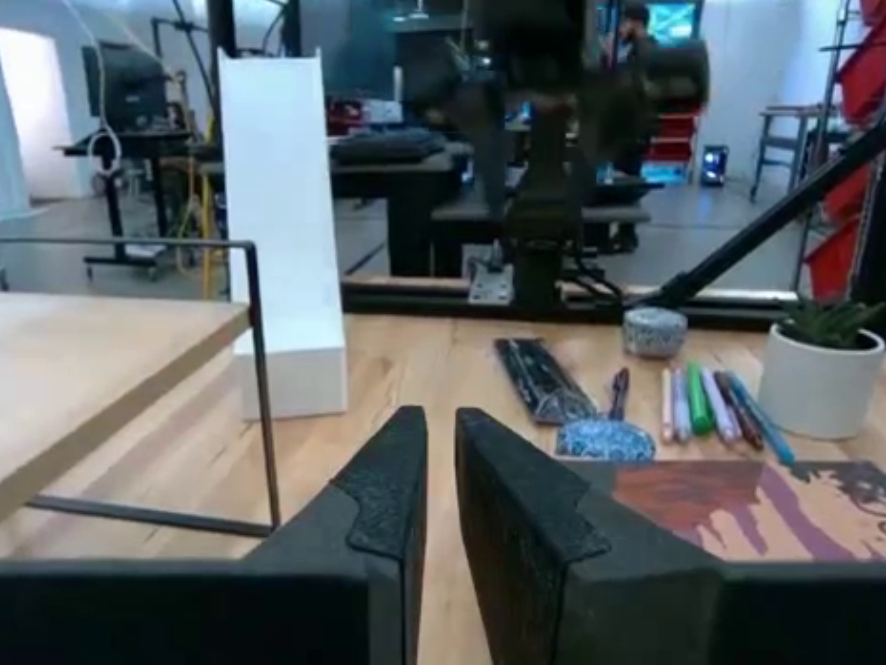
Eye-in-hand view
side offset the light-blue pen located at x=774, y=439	Right by 27.6 cm
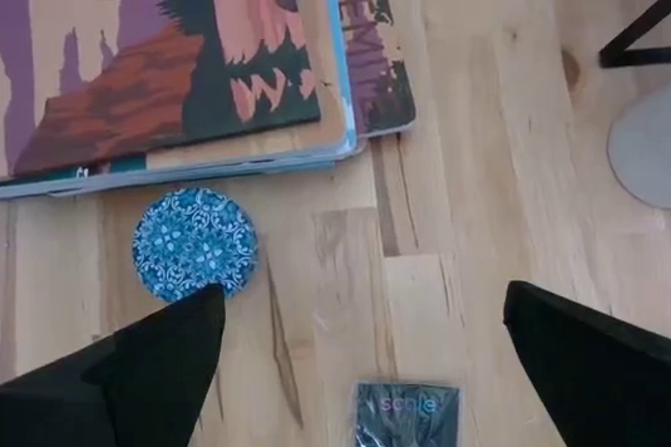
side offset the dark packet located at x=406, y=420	Right by 3.4 cm
